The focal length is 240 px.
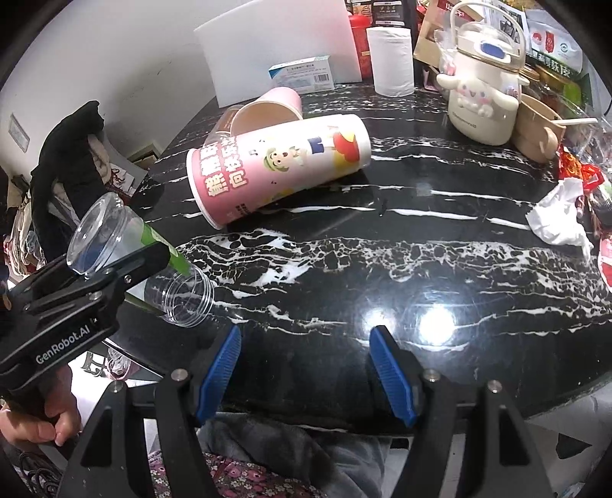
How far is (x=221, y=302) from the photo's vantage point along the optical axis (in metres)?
0.202

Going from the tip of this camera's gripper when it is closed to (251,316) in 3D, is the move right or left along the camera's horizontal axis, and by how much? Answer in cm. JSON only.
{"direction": "left", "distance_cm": 4.5}

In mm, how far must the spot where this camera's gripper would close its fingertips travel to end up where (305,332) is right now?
44

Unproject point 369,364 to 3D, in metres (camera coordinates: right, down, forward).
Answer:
(0.045, 0.069, 0.148)

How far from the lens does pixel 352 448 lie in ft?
0.909

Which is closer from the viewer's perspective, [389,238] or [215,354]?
[215,354]

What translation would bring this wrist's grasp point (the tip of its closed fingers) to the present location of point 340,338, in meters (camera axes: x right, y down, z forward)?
(0.025, 0.017, 0.033)

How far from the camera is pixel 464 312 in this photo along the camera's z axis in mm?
144

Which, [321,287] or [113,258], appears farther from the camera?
[321,287]

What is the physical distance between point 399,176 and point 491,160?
0.139 meters

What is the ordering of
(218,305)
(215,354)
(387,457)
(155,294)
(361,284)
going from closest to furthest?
(215,354) → (155,294) → (361,284) → (218,305) → (387,457)

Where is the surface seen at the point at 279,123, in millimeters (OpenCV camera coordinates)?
(-28, -157, 228)

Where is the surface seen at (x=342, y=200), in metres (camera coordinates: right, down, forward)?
(0.037, -0.062, 0.222)

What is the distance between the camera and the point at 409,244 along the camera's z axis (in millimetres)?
182

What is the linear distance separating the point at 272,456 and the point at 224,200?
325 mm

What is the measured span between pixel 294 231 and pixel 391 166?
130mm

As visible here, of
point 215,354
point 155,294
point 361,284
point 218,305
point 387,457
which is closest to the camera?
point 215,354

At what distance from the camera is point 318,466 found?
233 millimetres

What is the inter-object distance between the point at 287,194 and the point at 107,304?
0.574 feet

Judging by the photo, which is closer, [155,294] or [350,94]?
[155,294]

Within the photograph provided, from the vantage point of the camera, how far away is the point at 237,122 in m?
0.225

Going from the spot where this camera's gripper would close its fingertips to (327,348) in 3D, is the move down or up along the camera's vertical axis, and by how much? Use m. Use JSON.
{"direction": "down", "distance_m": 0.024}

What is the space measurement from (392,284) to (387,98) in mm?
343

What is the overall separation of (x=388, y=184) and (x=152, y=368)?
1.012 feet

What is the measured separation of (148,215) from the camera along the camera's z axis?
1.031 feet

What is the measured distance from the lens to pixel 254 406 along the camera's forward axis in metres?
0.152

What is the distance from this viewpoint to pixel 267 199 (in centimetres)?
20.8
